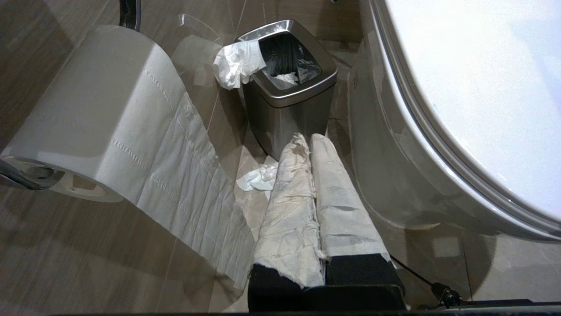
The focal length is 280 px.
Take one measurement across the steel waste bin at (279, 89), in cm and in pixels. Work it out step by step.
True span ≈ 21.8 cm
Edges: (244, 96), (336, 80)
Span in the image = √((336 − 244)² + (96 − 80)²) = 93 px
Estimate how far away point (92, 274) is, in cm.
27.6
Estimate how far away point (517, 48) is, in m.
0.390
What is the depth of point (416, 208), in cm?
53.4
